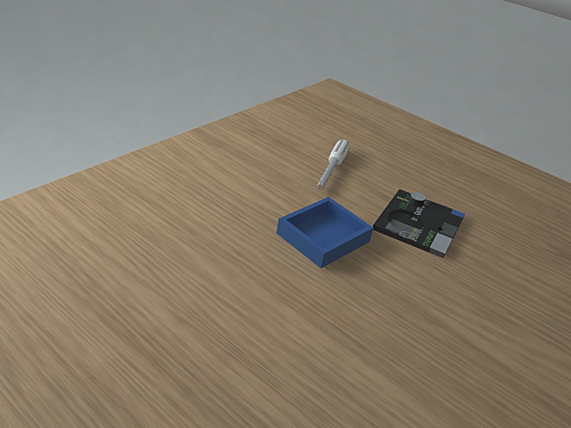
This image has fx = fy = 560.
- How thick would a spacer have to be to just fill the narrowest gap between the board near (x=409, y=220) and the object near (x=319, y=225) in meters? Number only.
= 0.021
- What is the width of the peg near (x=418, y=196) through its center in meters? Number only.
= 0.020
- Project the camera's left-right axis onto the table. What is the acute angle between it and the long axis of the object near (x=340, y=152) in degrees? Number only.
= 71
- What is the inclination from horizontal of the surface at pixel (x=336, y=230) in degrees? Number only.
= 0
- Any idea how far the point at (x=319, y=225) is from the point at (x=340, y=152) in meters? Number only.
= 0.166
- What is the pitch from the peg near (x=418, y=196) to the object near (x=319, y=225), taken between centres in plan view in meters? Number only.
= 0.153
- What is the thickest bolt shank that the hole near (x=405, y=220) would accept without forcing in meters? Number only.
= 0.046
